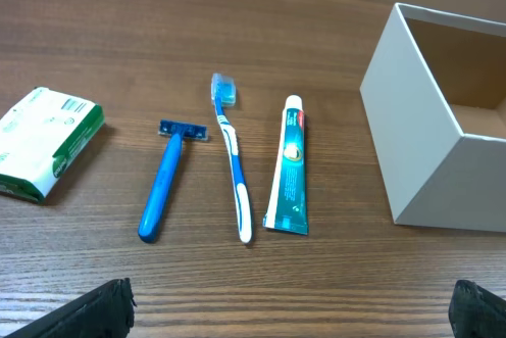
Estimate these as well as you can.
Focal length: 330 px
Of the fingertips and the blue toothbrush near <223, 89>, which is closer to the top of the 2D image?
the blue toothbrush near <223, 89>
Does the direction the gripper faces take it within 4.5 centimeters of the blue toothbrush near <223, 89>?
no
